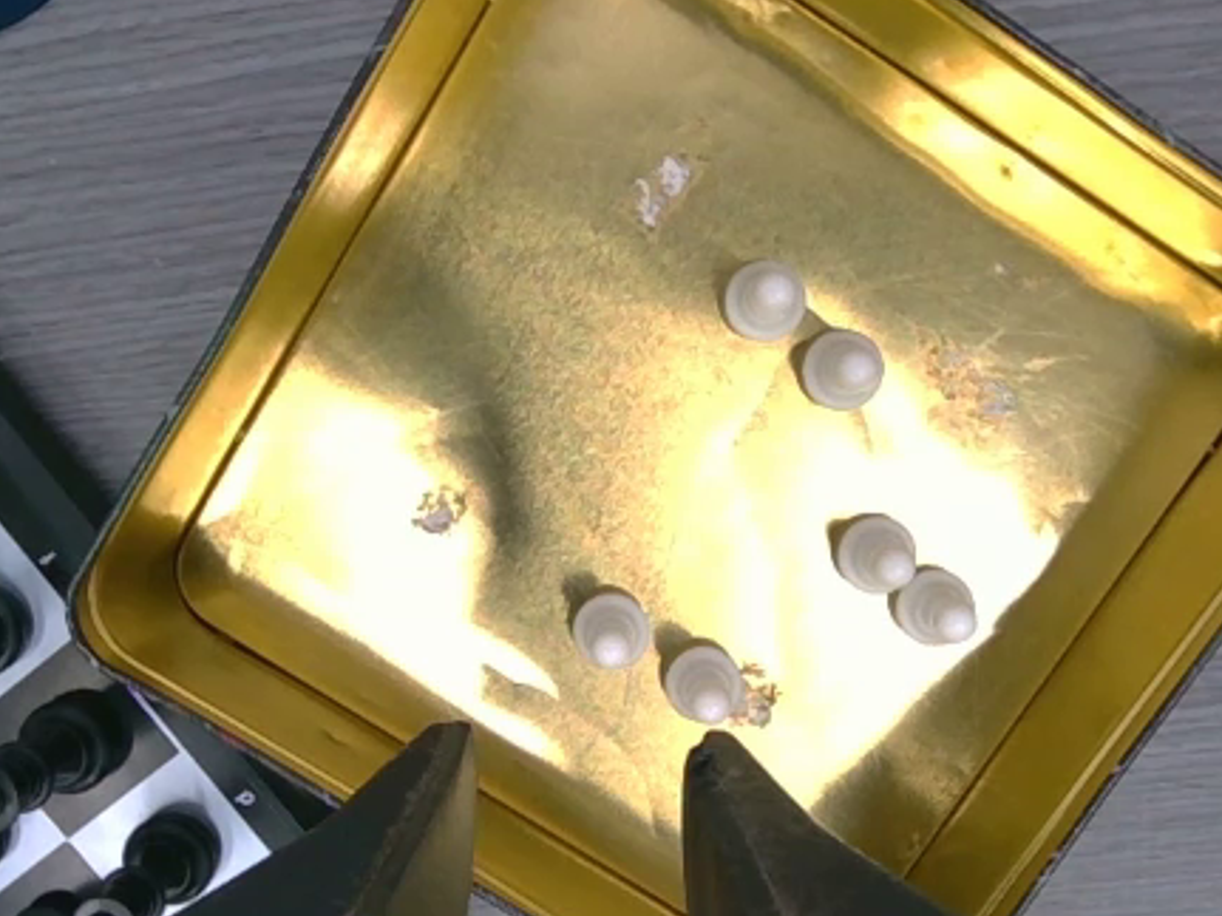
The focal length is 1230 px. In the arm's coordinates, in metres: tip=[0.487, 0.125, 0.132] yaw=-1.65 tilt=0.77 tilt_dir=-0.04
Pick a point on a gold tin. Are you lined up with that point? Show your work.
Gold tin: pixel (1112, 733)
Where the gripper would land if it went straight down: (596, 638)
Offset right in the picture ≈ 0.092 m
Offset up in the picture ≈ -0.013 m
Picture right, in the arm's axes = (cos(yaw), sin(yaw)) = (cos(-1.65), sin(-1.65)) = (-0.079, -0.997)
Picture up, in the arm's axes = (-sin(yaw), cos(yaw)) = (0.997, -0.079)
Move = offset right × picture right + offset up × picture up = 0.092 × (-0.079, -0.997) + (-0.013) × (0.997, -0.079) = (-0.020, -0.091) m
New position = tip + move = (0.487, 0.125) + (-0.020, -0.091) = (0.467, 0.034) m
Length of the move = √((-0.020)² + (-0.091)²) = 0.093 m
Lined up (within 0.02 m)? 0.093 ≥ 0.02, so no
